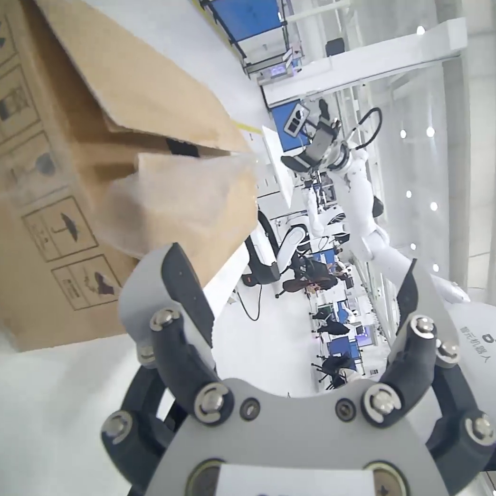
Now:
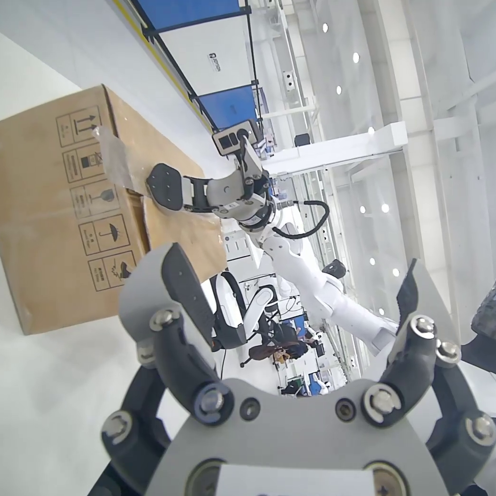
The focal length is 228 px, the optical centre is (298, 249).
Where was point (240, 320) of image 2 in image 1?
[273, 259]
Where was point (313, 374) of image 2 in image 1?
[341, 302]
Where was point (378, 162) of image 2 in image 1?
[427, 72]
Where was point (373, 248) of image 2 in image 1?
[411, 179]
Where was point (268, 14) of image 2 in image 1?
out of view
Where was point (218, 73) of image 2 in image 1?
out of view
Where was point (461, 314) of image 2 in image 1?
out of view
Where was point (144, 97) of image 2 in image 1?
[146, 9]
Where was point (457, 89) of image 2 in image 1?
out of view
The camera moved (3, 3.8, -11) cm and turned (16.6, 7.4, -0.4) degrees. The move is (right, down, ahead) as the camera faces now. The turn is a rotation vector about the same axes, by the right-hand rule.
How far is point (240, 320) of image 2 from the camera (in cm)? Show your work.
Match in image 1: (273, 259)
Lens distortion: small
Corrected for the turn = (273, 259) rotated by (-16.6, -7.4, 0.4) degrees = (240, 329)
Shift in y = 329 - 320 = 9 px, too small to triangulate
Depth ≈ 216.5 cm
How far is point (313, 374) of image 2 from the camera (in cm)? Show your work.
Match in image 1: (341, 302)
Lens distortion: small
Corrected for the turn = (341, 302) rotated by (-16.6, -7.4, 0.4) degrees = (314, 378)
Shift in y = 378 - 374 = 4 px, too small to triangulate
Depth ≈ 610.3 cm
